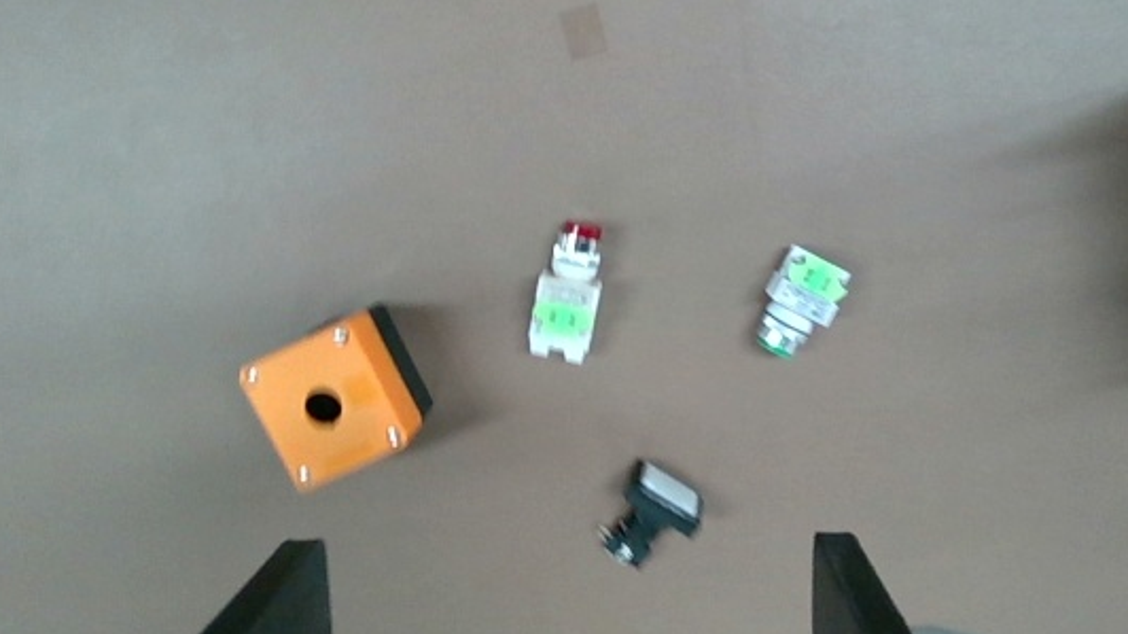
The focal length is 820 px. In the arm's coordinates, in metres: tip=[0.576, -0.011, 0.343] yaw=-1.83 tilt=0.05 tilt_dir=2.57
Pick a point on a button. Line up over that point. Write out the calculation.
Button: at (567, 300)
Where the gripper would land: (620, 267)
Gap right in the picture ≈ -0.031 m
Gap up in the picture ≈ -0.015 m
Picture right, in the arm's axes = (cos(yaw), sin(yaw)) = (cos(-1.83), sin(-1.83)) = (-0.256, -0.967)
Picture up, in the arm's axes = (-sin(yaw), cos(yaw)) = (0.967, -0.256)
Move = gap right · picture right + gap up · picture up = -0.031 · (-0.256, -0.967) + (-0.015) · (0.967, -0.256) = (-0.007, 0.034) m
Target = tip + move = (0.576, -0.011) + (-0.007, 0.034) = (0.569, 0.023) m
Distance to move = √((-0.007)² + 0.034²) = 0.035 m
Already lined up (within 0.02 m)? 0.035 ≥ 0.02, so no
